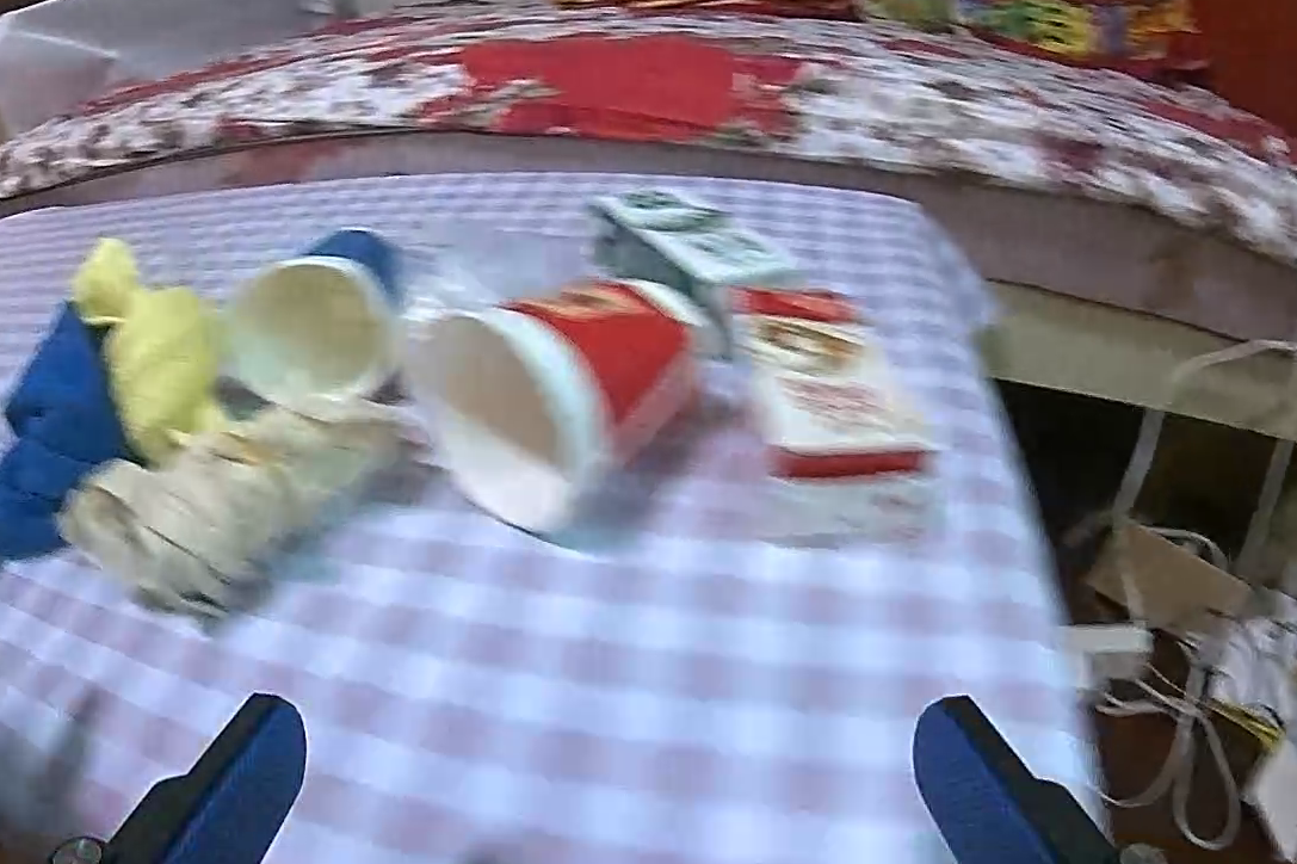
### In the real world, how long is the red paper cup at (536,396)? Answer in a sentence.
Lengthwise, the red paper cup at (536,396) comes in at around 93 millimeters.

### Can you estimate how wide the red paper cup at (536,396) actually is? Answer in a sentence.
From the image, the width of the red paper cup at (536,396) is estimated at 60 millimeters.

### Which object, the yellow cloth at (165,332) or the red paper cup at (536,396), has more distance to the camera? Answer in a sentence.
Of the two, the yellow cloth at (165,332) and the red paper cup at (536,396), the farther is the yellow cloth.

